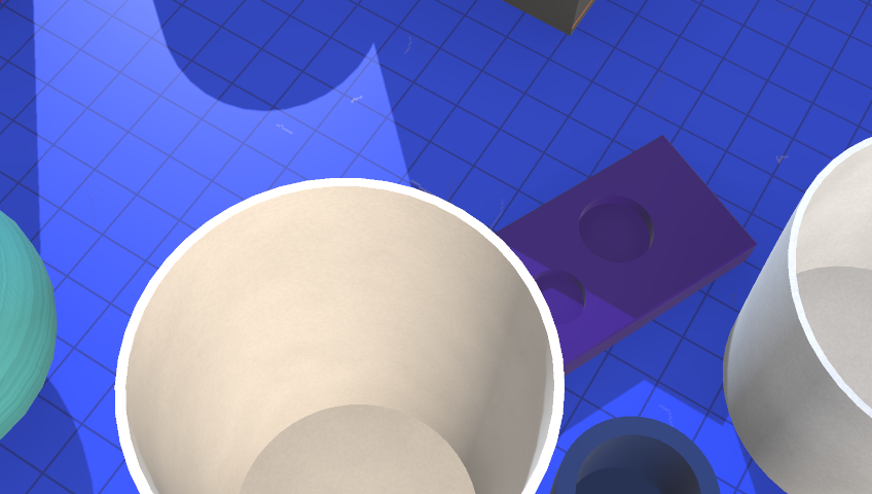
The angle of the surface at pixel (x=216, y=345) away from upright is 1°.
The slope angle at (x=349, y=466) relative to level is 0°.
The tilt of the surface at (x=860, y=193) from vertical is 4°.
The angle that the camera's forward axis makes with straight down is 26°.
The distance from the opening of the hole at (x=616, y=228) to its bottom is 0.5 centimeters.
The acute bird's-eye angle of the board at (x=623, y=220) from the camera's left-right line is 34°.
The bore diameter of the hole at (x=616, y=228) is 2.0 centimeters.
